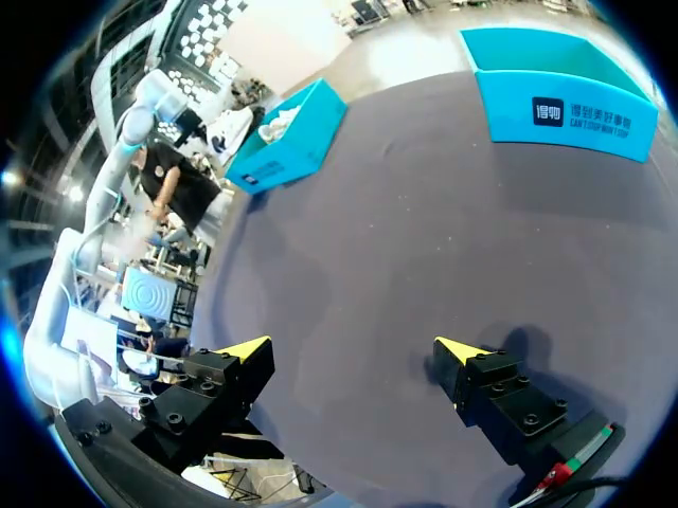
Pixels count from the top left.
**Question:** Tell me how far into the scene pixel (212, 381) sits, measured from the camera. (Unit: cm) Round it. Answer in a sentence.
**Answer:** The camera is separated from pixel (212, 381) by 6 cm.

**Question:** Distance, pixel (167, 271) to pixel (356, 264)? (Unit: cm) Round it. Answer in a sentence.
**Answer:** The actual distance between pixel (167, 271) and pixel (356, 264) is close to 523 cm.

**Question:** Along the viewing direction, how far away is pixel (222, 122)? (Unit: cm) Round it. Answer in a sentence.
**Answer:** In this image, the depth of pixel (222, 122) is roughly 41 cm.

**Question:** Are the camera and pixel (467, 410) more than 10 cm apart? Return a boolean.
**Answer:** False

